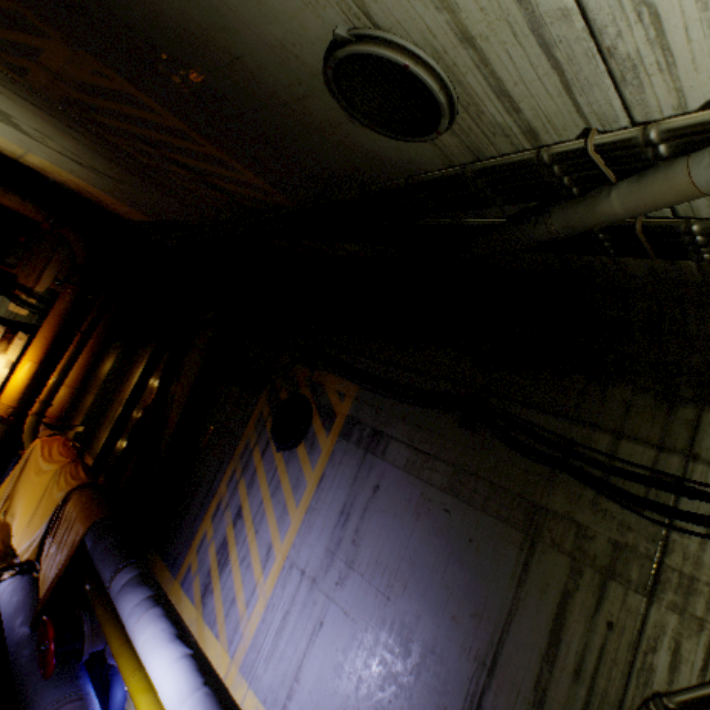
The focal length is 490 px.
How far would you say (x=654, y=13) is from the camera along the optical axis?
165 centimetres

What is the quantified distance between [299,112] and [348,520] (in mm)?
4502

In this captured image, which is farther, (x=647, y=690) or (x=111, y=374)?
(x=111, y=374)

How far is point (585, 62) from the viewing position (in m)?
2.00

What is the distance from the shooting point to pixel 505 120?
2.61 meters

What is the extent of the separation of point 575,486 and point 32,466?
32.3 feet

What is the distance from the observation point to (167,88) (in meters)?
4.07

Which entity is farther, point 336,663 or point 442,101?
point 336,663

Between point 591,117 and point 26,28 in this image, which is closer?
point 591,117

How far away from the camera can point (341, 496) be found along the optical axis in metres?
6.26

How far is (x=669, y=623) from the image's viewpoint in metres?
3.57

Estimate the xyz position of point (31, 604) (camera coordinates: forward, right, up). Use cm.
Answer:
(838, -486, -374)

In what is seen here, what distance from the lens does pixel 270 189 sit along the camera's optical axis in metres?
5.41

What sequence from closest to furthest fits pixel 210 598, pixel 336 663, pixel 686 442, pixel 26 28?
pixel 686 442
pixel 26 28
pixel 336 663
pixel 210 598

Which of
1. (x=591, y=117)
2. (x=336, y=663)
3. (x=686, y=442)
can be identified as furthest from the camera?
(x=336, y=663)

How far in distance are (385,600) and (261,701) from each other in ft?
6.63

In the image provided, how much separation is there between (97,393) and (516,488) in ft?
35.7

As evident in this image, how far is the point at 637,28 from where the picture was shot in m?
1.74

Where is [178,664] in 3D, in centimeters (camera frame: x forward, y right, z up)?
(540, -171, -304)

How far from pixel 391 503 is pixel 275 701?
2473 mm

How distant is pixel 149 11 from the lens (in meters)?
3.11

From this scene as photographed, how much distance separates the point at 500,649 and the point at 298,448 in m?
3.65

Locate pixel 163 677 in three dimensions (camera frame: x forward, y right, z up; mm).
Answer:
(5388, -1849, -3141)
